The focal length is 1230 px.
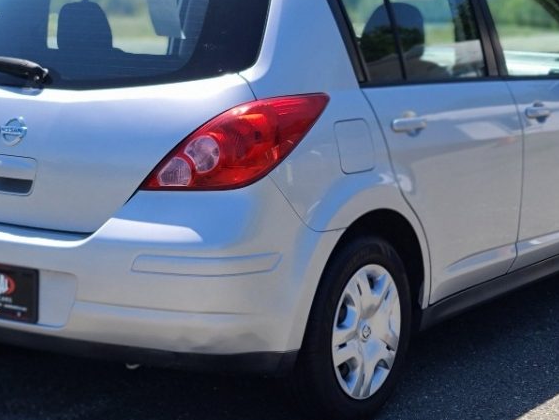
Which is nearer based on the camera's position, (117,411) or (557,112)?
(117,411)

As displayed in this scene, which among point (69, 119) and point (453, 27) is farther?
point (453, 27)

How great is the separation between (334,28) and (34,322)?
1.44 meters

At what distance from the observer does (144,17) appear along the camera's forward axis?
14.0 ft

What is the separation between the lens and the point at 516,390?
484cm

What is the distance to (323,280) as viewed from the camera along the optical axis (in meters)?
4.15

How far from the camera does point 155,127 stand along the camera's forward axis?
12.8 feet

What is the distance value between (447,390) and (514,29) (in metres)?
20.6

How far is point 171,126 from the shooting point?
3.88m

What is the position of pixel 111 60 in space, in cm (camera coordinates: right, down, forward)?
(-57, -51, 414)

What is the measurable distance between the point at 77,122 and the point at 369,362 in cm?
135

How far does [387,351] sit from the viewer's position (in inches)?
177

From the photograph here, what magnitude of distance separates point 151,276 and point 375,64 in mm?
1233

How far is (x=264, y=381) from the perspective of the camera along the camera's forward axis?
4930 millimetres

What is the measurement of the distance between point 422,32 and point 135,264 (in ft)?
5.61

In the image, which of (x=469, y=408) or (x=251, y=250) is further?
(x=469, y=408)

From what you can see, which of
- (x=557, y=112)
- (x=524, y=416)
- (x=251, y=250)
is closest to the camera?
(x=251, y=250)

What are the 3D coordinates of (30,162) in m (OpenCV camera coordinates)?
(-0.82, -0.16, 4.04)

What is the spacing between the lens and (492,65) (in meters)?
5.17

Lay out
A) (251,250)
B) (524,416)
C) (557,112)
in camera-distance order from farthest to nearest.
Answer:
(557,112) > (524,416) > (251,250)

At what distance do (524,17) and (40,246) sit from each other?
2272 cm

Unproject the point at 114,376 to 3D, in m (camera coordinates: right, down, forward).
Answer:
(-0.66, 0.67, 4.95)

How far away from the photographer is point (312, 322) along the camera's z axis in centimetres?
413
